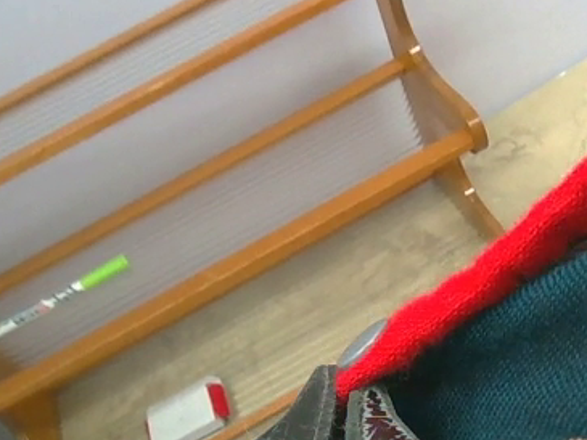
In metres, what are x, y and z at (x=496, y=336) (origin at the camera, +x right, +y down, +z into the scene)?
(0.039, 0.022, 0.114)

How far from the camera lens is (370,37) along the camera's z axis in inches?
22.85

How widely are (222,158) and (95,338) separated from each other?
193 millimetres

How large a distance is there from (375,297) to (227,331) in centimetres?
16.1

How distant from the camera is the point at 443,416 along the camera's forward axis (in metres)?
0.12

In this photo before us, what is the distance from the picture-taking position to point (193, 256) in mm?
626

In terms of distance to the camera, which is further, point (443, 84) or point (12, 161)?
point (443, 84)

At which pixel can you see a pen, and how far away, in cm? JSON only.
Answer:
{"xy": [45, 305], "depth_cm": 54.0}

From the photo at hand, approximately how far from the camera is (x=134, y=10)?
0.52m

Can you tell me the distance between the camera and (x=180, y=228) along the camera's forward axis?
0.61 metres

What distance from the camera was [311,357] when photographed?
0.60 metres

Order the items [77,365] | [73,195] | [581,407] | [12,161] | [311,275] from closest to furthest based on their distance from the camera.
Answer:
[581,407]
[12,161]
[77,365]
[73,195]
[311,275]

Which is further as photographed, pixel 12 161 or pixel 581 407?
pixel 12 161

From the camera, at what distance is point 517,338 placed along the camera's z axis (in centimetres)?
11.3

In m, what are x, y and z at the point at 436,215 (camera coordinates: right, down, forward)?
(0.152, -0.004, 0.653)

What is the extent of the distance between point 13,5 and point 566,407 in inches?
19.14

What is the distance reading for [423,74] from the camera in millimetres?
534

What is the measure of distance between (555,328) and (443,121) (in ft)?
1.45
